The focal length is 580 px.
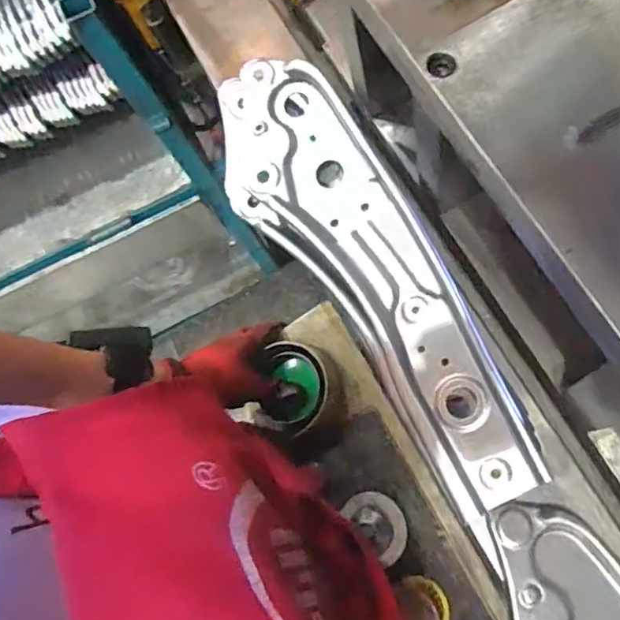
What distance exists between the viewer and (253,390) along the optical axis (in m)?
0.553

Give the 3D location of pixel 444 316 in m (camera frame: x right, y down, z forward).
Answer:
(0.111, 0.005, 0.465)

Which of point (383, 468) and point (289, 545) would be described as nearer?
point (289, 545)

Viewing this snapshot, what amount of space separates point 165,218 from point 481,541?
2.519 feet

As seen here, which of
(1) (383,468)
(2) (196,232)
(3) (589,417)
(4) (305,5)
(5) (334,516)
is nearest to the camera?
(5) (334,516)

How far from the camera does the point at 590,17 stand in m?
0.376

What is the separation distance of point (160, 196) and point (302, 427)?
2.038 ft

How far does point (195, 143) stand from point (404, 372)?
619 millimetres

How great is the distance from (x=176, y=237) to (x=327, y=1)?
0.561 metres

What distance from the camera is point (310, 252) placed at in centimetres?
51.7

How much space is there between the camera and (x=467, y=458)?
0.451m

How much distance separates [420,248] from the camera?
47.9 cm

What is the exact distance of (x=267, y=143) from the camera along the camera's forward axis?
0.522 meters

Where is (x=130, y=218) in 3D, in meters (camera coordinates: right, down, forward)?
(-0.306, -0.161, 1.054)

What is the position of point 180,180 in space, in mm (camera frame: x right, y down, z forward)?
(-222, -229, 1047)

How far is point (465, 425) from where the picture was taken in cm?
45.4

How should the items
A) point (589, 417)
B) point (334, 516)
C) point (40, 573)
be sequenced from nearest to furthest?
point (40, 573)
point (334, 516)
point (589, 417)

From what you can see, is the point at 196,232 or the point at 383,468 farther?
the point at 196,232

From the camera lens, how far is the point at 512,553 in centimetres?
48.2

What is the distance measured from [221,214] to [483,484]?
74.4cm

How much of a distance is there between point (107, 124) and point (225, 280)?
56.4 cm

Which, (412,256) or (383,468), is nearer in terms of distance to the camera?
(412,256)

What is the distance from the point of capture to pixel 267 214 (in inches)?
21.43
